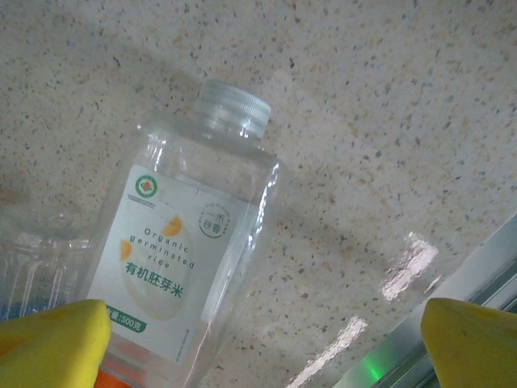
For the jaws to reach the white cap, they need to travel 2 centimetres left, 5 centimetres up and 10 centimetres forward.
